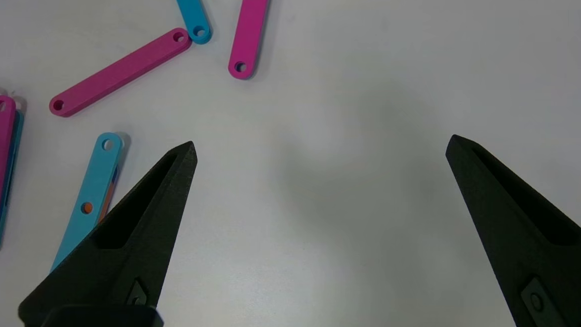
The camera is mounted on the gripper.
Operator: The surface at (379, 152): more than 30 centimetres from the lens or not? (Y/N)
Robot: N
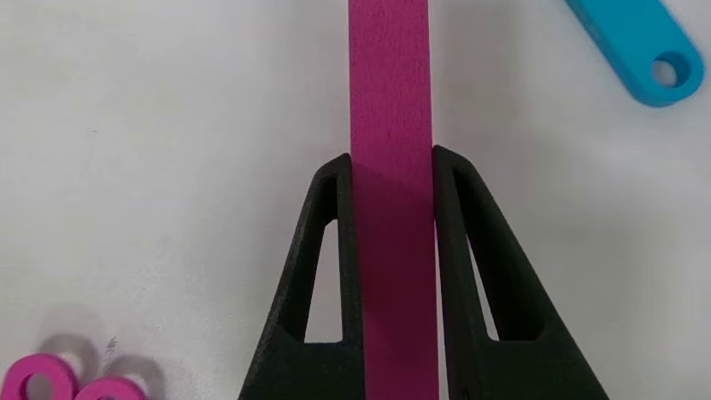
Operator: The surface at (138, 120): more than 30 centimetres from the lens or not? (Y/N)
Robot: N
